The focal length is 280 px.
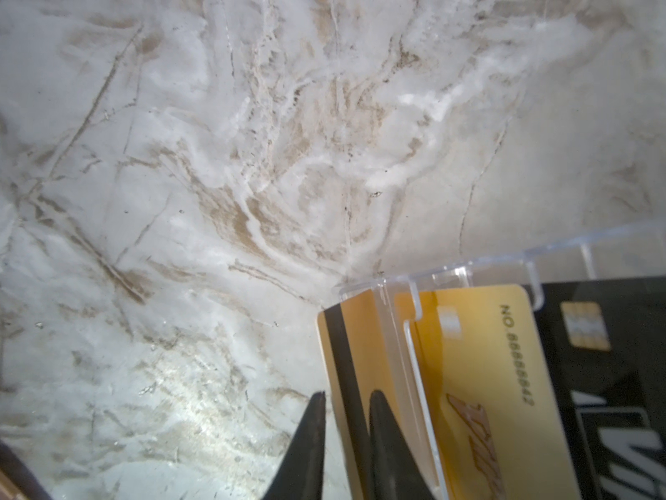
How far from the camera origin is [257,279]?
0.145 metres

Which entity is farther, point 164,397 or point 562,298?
point 164,397

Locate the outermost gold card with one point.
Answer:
(346, 347)

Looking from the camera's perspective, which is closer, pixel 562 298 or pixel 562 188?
pixel 562 298

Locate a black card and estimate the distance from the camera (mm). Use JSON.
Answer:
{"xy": [646, 367], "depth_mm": 57}

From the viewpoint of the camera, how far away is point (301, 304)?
0.143 meters

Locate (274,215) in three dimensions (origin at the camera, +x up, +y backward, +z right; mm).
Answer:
(17, -147, -30)

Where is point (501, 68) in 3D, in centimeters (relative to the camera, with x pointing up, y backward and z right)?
(9.0, -14.4, 9.0)

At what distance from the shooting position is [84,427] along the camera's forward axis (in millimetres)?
146

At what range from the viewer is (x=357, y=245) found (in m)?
0.143

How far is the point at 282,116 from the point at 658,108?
7.82 inches

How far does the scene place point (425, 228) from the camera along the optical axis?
0.141 m

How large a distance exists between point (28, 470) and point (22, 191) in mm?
131

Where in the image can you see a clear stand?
(516,256)

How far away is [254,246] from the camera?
0.146 metres

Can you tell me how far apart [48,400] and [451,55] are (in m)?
0.265

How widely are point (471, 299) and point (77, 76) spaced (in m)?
0.221

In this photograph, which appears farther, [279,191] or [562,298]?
[279,191]

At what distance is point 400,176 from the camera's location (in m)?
0.144

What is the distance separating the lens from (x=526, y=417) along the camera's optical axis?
71 millimetres
